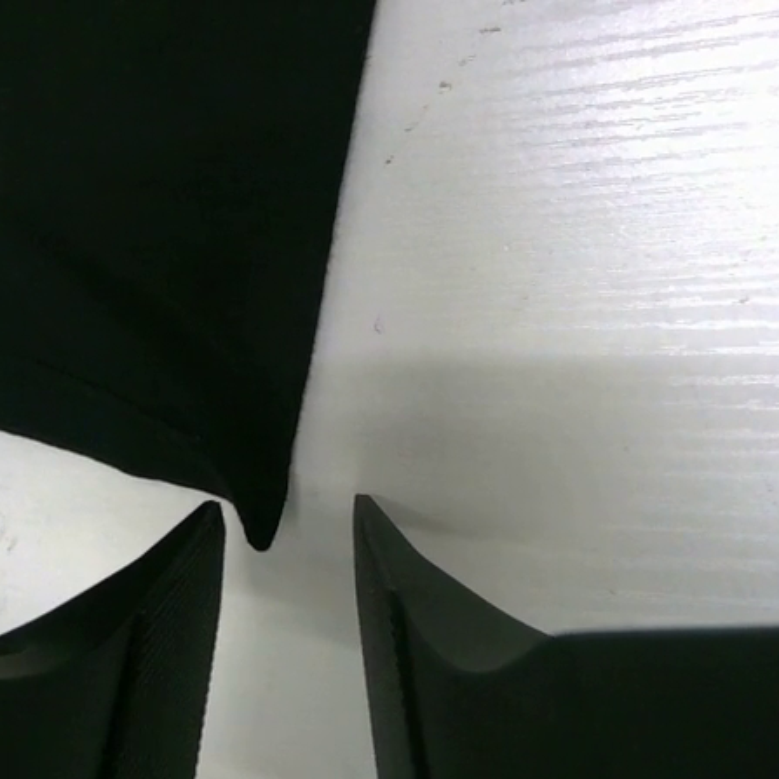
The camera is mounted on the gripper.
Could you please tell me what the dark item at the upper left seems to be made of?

It seems to be made of fabric.

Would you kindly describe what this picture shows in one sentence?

The two dark fingers of a gripper are near the pointed corner of a black, cloth-like item lying on a pale surface with a grain-like texture.

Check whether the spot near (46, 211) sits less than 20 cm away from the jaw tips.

Yep

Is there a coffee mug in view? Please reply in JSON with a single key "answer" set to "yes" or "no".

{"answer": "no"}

